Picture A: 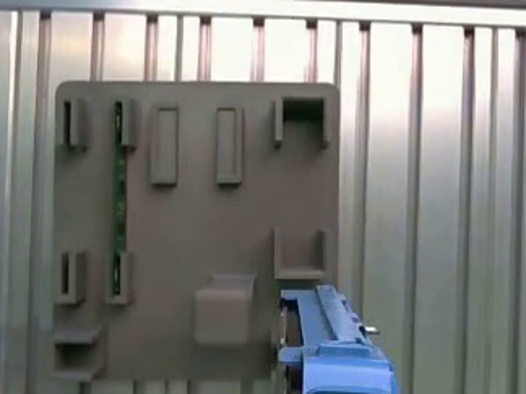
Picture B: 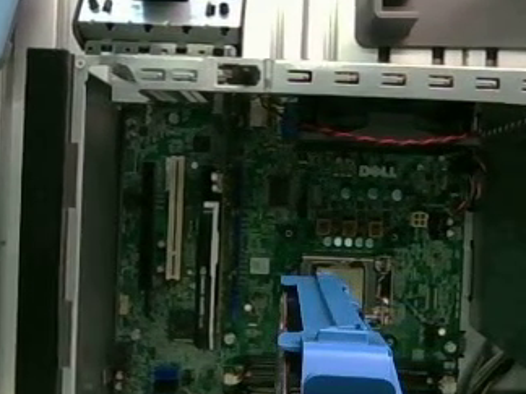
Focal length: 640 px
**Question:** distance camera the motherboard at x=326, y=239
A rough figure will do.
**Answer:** 0.44 m

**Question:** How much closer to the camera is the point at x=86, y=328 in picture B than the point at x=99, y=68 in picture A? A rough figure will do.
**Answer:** 0.10 m

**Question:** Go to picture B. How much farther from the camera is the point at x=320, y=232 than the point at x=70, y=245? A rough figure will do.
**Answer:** 0.14 m

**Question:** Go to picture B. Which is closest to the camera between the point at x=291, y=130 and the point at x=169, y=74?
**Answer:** the point at x=169, y=74

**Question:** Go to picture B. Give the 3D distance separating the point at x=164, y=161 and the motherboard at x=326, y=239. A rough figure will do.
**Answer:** 0.13 m

